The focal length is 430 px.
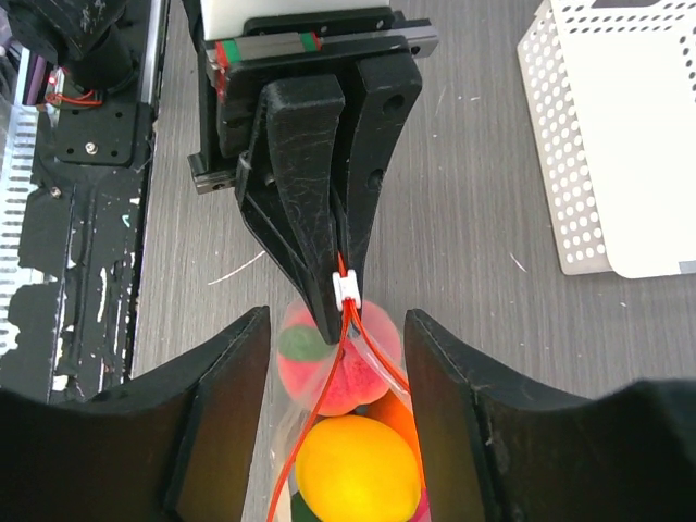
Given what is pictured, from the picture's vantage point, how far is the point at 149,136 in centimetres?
42.4

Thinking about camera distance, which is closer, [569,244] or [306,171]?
[306,171]

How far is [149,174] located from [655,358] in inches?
21.77

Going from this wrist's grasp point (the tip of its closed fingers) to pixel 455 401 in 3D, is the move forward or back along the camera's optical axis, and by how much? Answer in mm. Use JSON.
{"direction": "back", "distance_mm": 68}

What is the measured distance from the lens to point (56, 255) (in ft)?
1.28

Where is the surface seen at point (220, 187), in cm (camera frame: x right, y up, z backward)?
(-5.7, 3.7, -19.9)

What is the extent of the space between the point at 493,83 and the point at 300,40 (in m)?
0.42

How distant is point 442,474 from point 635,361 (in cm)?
45.0

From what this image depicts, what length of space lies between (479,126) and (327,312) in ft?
1.19

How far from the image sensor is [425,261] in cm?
43.2

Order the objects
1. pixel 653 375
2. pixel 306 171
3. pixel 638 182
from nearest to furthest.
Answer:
pixel 306 171 → pixel 653 375 → pixel 638 182

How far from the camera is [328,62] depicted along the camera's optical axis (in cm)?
12.6

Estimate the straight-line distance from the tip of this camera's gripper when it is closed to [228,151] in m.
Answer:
0.07

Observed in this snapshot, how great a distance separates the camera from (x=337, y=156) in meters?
0.15

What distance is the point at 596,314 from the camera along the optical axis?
0.44 metres

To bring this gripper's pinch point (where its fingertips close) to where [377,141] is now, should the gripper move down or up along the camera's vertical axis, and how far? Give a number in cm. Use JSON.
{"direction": "up", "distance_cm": 6.1}

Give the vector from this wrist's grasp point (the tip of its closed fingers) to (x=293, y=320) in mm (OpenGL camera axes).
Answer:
(-29, -17, -122)

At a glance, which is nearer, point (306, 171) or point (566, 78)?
point (306, 171)

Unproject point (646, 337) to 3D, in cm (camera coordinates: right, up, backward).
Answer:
(32.1, -7.5, -44.5)

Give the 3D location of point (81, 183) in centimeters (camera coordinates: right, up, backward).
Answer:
(-25.0, 7.9, -40.5)

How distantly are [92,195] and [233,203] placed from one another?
0.434 feet

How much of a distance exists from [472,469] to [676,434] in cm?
4.4

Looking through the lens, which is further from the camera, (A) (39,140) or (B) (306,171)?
(A) (39,140)

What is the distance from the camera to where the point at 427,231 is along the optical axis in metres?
0.44

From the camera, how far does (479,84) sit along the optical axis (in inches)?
18.61

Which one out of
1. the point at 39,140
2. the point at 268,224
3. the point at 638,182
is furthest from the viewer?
the point at 638,182

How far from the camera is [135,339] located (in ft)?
1.28
